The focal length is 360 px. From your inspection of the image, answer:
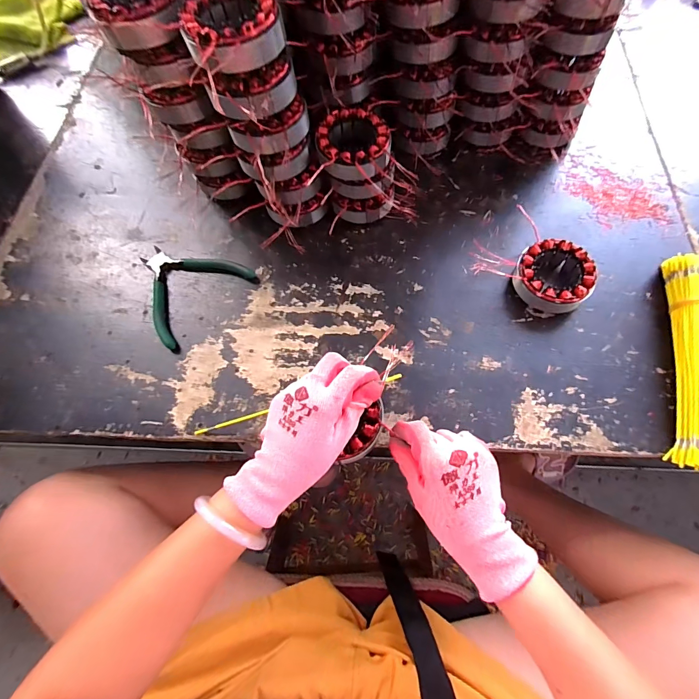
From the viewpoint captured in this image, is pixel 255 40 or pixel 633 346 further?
pixel 633 346

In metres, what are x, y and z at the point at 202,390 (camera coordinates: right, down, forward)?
(-0.164, 0.046, 0.423)

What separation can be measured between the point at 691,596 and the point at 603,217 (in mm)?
442

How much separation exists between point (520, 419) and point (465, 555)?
0.156 m

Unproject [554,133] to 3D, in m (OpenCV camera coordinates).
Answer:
(0.290, -0.305, 0.476)

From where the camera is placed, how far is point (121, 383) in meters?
0.435

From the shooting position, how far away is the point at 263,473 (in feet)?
1.019

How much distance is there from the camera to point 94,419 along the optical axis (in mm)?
421

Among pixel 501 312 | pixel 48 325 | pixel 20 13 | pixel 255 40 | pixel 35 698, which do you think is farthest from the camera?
pixel 20 13

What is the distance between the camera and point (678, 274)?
38.6cm

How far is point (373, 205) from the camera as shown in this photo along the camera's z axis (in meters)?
0.466

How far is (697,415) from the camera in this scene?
33.9 cm

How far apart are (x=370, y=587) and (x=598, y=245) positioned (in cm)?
55.7

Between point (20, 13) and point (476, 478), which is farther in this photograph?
point (20, 13)

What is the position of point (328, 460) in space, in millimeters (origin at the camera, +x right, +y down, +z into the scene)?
(-16, 95, 318)

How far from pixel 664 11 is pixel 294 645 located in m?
1.134

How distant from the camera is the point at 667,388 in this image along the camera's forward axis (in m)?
0.375

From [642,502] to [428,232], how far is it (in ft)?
2.787

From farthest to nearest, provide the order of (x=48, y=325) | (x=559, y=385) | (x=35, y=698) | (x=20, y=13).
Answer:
(x=20, y=13) → (x=48, y=325) → (x=559, y=385) → (x=35, y=698)

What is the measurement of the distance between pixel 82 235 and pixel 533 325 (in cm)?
61.5

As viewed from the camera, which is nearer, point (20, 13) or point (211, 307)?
point (211, 307)

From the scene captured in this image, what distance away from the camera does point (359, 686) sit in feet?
1.098

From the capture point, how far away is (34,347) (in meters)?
0.463
